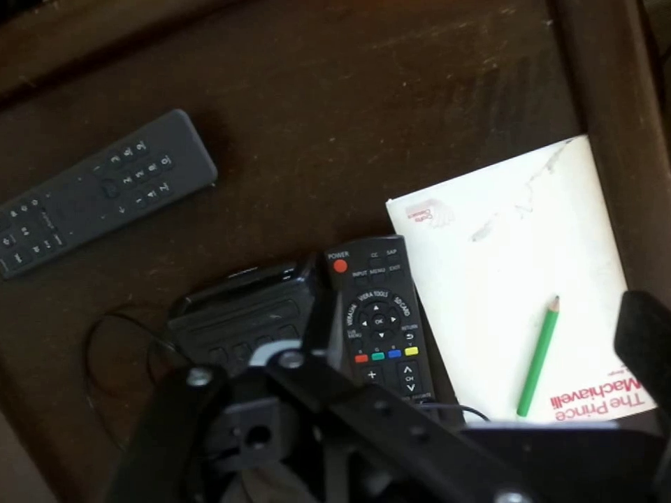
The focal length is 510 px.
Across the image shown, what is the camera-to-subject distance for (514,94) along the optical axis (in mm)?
289

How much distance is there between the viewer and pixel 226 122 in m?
0.321

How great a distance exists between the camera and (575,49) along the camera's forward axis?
0.269 m

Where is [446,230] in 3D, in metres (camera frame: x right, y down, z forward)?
(0.069, -0.013, 0.313)

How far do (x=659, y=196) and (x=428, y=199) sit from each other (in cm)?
12.9

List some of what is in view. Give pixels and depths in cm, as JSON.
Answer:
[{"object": "green pencil", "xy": [539, 356], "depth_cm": 31.7}, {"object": "dark grey remote", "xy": [96, 195], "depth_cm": 32.3}, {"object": "white book", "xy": [502, 244], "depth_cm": 30.9}]

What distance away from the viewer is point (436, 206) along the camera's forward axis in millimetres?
310

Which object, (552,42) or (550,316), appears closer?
(552,42)

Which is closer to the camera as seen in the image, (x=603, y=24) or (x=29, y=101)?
(x=603, y=24)

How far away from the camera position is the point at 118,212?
0.324 meters

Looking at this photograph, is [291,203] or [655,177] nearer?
[655,177]

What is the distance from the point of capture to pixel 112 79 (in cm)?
32.5

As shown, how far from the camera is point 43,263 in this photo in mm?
346

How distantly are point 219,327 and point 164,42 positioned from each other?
0.172 m

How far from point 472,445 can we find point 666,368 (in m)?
0.079

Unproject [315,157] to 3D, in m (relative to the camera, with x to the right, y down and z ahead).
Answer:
(-0.012, -0.058, 0.318)

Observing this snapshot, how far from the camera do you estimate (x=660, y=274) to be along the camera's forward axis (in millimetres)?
285

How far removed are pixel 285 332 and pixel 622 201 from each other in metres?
0.211
